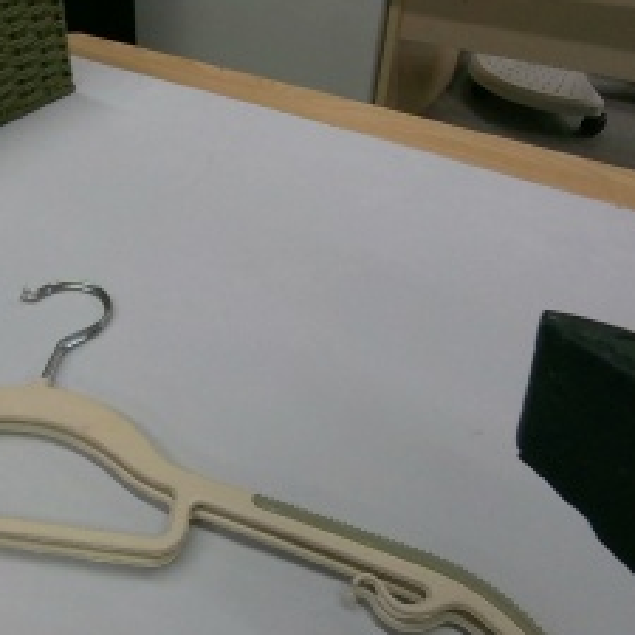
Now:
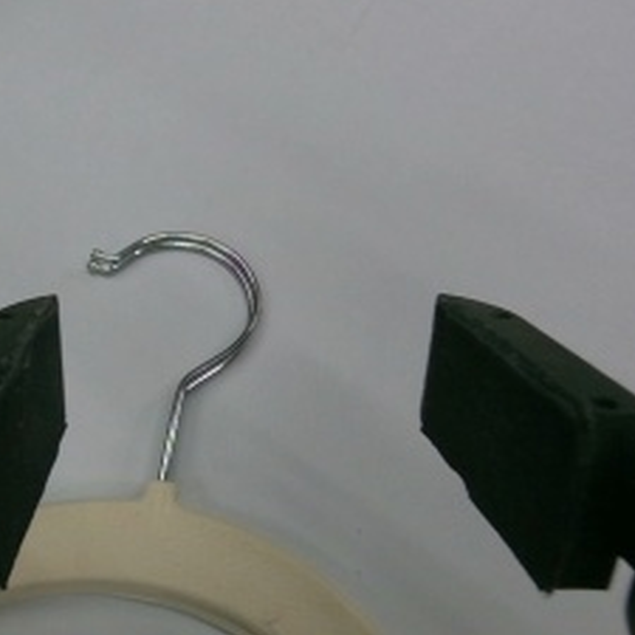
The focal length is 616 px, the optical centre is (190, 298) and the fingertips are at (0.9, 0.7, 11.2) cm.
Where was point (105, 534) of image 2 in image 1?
[8, 395]
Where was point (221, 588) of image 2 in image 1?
[62, 416]
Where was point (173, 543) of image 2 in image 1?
[41, 400]
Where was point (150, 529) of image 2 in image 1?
[31, 396]
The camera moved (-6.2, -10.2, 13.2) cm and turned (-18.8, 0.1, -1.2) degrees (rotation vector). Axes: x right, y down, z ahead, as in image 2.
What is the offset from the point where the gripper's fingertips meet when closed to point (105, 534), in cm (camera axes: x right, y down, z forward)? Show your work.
Same point in image 1: (8, 395)
Lens distortion: small
With the camera's turn undone = (8, 395) rotated by (18.8, -0.1, 1.2) degrees = (6, 187)
Shift in y = 187 - 534 = -347 px
Pixels from centre = 187 - 298 = -111 px
Depth = (focal length · move down - pixels from centre · move ahead) / shift = (616 · (-10.2) - (-111) · 13.2) / (-347) = (-6283.2 - (-1465.2)) / (-347) = -4818 / (-347) = 13.9 cm
Right of the camera = (x - centre x) · depth / focal length = (105 - 190) · 13.9 / 616 = -1.9 cm
Down from the camera = (y - centre y) · depth / focal length = (534 - 298) · 13.9 / 616 = 5.3 cm
Offset = (right, down, depth) - fingertips = (-1.9, 5.3, 13.9) - (0.9, 0.7, 11.2) = (-2.8, 4.6, 2.7) cm
Would closing now pinch that exact spot? no
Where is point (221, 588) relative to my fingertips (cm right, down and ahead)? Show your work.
Same point in image 1: (62, 416)
Lens distortion: small
With the camera's turn undone = (62, 416) rotated by (18.8, -0.1, 1.2) degrees = (62, 209)
Shift in y = 209 - 588 = -379 px
Pixels from centre = 209 - 298 = -89 px
Depth = (focal length · move down - pixels from centre · move ahead) / shift = (616 · (-10.2) - (-89) · 13.2) / (-379) = (-6283.2 - (-1174.8)) / (-379) = -5108.4 / (-379) = 13.5 cm
Right of the camera = (x - centre x) · depth / focal length = (221 - 190) · 13.5 / 616 = 0.7 cm
Down from the camera = (y - centre y) · depth / focal length = (588 - 298) · 13.5 / 616 = 6.4 cm
Offset = (right, down, depth) - fingertips = (0.7, 6.4, 13.5) - (0.9, 0.7, 11.2) = (-0.2, 5.7, 2.3) cm
Would closing now pinch that exact spot? no
